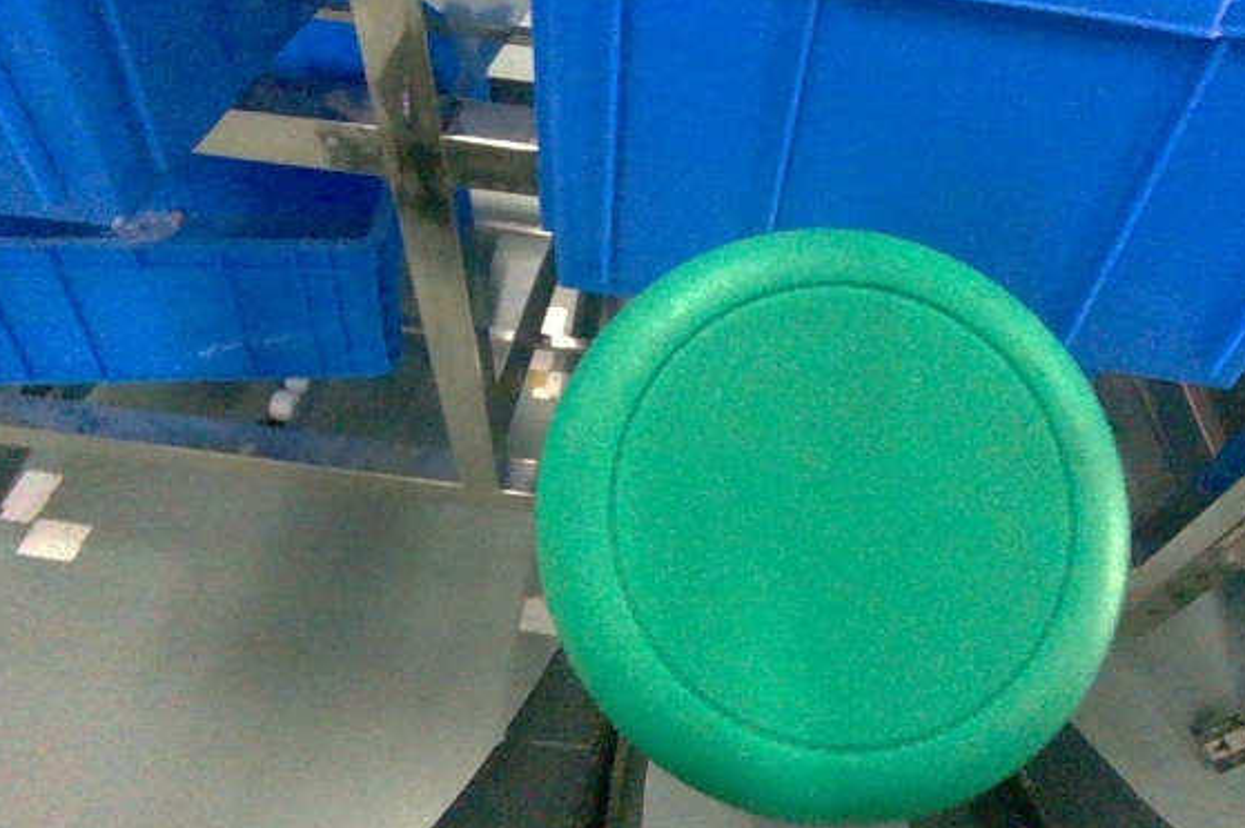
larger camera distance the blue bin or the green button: the blue bin
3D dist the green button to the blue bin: 28.9 cm
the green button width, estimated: 4.2 cm
